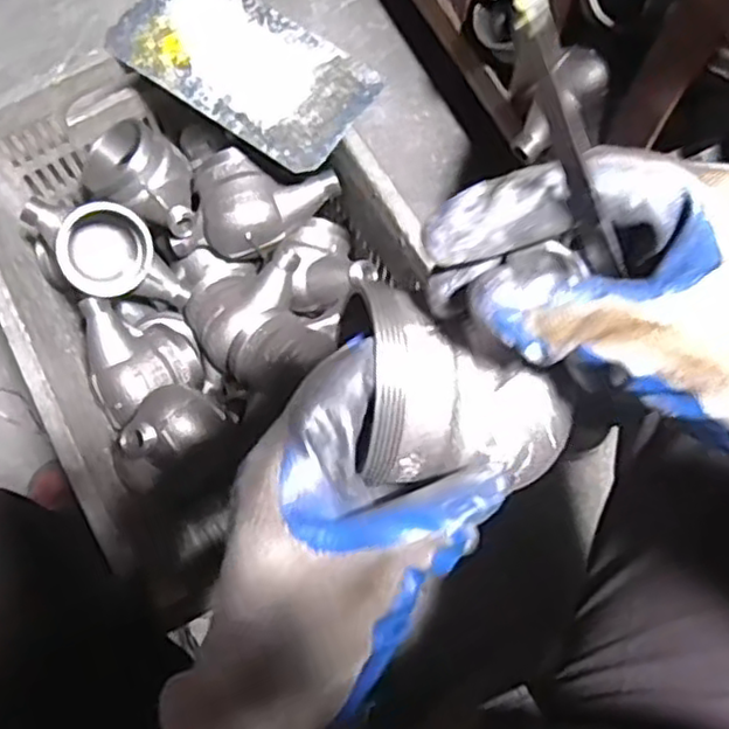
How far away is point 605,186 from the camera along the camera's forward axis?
0.23 m

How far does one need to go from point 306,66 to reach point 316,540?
1.724ft

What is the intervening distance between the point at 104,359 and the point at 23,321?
87mm

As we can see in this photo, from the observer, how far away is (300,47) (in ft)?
2.17

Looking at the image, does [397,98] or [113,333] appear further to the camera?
[397,98]

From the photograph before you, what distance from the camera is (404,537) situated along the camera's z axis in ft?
0.79

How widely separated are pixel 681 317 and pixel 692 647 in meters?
0.23

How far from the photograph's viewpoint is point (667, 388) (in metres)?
0.23

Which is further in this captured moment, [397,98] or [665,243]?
[397,98]

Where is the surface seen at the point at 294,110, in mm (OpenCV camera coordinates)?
(-59, -216, 643)

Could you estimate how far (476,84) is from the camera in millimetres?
832

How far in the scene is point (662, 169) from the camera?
22.5 centimetres

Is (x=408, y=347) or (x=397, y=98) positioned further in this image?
(x=397, y=98)

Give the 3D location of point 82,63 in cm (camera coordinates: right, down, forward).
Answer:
(-25.1, -26.7, 66.0)

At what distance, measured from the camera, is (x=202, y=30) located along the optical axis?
66.8 cm

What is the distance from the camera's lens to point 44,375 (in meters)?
0.57

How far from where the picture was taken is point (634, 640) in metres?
0.41

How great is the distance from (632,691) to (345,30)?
88.5 centimetres

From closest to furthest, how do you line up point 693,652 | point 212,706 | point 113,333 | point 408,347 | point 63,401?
1. point 212,706
2. point 408,347
3. point 693,652
4. point 63,401
5. point 113,333

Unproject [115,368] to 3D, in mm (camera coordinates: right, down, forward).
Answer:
(-216, 3, 652)

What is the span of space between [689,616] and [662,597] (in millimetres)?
18

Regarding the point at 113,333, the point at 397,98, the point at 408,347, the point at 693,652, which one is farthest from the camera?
the point at 397,98

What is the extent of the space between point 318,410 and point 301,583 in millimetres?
54
